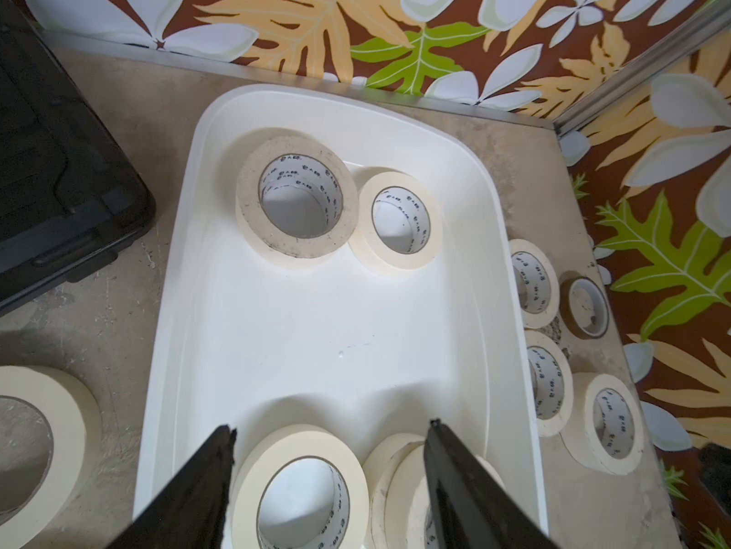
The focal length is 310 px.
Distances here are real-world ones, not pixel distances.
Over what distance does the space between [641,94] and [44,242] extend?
0.840 metres

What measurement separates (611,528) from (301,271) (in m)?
0.522

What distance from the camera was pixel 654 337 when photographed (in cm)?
57.9

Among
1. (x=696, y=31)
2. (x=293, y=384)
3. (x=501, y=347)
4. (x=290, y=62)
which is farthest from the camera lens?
(x=696, y=31)

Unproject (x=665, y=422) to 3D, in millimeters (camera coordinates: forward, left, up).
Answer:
(574, -503, -233)

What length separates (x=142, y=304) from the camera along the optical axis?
0.879 feet

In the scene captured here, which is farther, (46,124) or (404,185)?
(404,185)

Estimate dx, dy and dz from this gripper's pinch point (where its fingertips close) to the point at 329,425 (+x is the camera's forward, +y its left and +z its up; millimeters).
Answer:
(218, 29, -95)

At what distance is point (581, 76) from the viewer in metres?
0.564

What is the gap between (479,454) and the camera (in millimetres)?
349

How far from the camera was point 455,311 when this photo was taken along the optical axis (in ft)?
1.310

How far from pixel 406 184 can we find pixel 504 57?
0.281 meters

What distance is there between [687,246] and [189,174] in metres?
0.716

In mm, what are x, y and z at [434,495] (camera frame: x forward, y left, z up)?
(95, -20, -62)

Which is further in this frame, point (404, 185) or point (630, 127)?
point (630, 127)

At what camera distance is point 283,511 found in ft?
0.914

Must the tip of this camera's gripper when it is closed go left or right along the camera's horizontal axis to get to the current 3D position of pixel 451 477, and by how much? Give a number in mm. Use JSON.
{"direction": "right", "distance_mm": 31}

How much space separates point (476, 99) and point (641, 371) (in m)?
0.539

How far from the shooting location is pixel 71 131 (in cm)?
20.7

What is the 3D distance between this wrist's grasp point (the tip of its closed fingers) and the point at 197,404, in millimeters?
226

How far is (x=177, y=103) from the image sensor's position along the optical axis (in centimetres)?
32.4

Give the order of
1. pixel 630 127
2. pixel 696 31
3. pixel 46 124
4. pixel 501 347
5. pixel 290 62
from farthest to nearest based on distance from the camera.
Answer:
1. pixel 630 127
2. pixel 696 31
3. pixel 290 62
4. pixel 501 347
5. pixel 46 124

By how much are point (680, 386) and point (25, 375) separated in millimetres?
838

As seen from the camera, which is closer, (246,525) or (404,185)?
(246,525)

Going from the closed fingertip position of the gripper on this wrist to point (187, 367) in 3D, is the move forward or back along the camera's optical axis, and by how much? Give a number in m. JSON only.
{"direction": "forward", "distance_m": 0.149}

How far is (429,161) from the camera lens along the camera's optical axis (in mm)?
381

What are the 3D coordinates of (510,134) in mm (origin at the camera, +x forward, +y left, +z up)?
(563, -251, 230)
